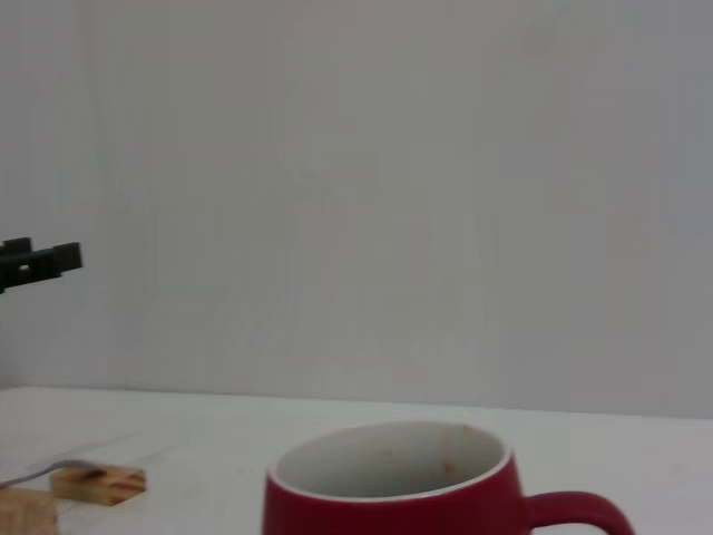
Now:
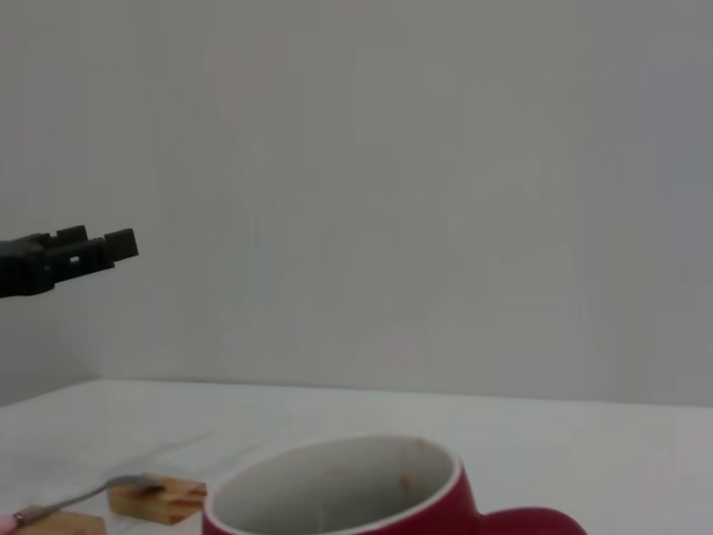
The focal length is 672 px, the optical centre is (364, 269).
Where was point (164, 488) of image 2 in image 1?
[105, 473]
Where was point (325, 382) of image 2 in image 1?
[250, 389]
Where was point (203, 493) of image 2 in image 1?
[141, 478]
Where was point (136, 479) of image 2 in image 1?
[81, 463]
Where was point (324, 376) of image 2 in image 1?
[249, 383]
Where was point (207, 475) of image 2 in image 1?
[141, 466]
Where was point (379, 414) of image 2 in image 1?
[300, 414]
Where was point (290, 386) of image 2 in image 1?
[216, 393]
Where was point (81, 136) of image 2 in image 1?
[17, 152]
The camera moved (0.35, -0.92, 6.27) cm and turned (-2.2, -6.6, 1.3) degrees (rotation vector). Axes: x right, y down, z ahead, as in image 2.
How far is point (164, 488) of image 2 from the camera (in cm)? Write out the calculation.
Match in image 1: (105, 473)
Lens distortion: small
Corrected for the turn = (105, 473) rotated by (2.2, 6.6, -1.3) degrees = (197, 443)
Shift in y = 443 − 488 = -45 px
Pixels from centre = 443 − 269 = 174 px
Depth = (focal length × move down − pixels from centre × move ahead) / shift = (672 × (-0.92) − 174 × 6.27) / (-45) = (-618.24 − 1090.98) / (-45) = -1709.22 / (-45) = 38.0 cm
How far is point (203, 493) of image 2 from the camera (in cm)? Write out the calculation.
Match in image 1: (141, 478)
Lens distortion: small
Corrected for the turn = (141, 478) rotated by (2.2, 6.6, -1.3) degrees = (230, 448)
Shift in y = 448 − 493 = -45 px
Pixels from centre = 448 − 269 = 179 px
Depth = (focal length × move down − pixels from centre × move ahead) / shift = (672 × (-0.92) − 179 × 6.27) / (-45) = (-618.24 − 1122.33) / (-45) = -1740.57 / (-45) = 38.7 cm
